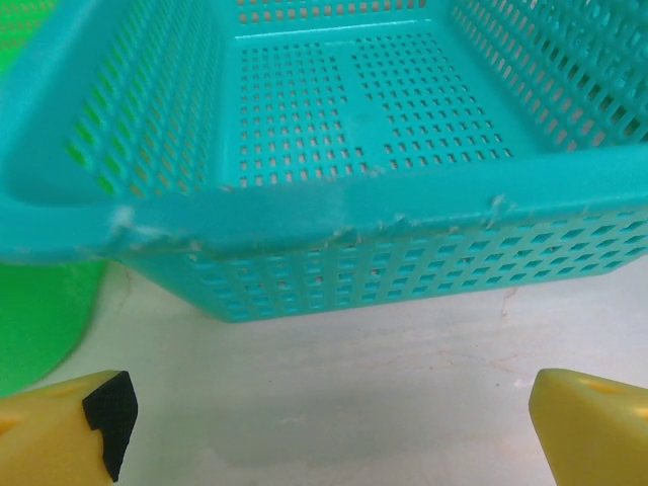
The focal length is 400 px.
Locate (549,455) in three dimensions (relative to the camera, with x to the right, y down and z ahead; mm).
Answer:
(50, 47, 88)

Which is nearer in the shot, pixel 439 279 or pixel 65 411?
pixel 65 411

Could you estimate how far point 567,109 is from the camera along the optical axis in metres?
0.219

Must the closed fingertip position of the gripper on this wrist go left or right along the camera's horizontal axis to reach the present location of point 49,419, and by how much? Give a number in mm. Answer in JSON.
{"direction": "left", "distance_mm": 50}

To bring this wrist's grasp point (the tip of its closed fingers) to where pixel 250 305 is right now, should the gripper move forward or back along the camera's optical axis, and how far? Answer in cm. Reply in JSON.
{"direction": "forward", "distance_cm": 5.8}

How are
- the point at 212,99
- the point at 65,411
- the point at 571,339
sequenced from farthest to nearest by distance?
the point at 212,99 > the point at 571,339 > the point at 65,411

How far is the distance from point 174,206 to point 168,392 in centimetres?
11.4

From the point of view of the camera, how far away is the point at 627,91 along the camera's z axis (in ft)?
0.605

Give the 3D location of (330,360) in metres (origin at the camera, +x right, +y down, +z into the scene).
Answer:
(0.003, 0.050, 0.168)

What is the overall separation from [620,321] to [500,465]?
0.282 ft

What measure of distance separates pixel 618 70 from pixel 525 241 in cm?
12.8

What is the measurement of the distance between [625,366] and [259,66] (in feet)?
0.999

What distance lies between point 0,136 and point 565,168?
0.428 feet

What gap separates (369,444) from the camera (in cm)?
14.7

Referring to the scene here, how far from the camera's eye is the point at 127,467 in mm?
146

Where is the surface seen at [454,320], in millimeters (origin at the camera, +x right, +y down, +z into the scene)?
(58, 35, 177)

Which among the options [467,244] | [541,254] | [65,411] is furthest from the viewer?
[541,254]

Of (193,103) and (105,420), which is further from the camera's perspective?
(193,103)

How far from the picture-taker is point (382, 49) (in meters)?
0.327

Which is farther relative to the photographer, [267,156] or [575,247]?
[267,156]

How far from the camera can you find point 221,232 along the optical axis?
7.6cm

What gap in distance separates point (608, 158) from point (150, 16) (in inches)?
8.38

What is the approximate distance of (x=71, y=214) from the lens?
7.9 cm

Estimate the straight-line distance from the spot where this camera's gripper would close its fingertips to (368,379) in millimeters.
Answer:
74

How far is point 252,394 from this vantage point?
0.161 metres

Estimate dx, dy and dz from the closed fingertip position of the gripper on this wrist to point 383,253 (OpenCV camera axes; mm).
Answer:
(16, -32, 25)

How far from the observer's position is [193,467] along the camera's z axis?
14.5 cm
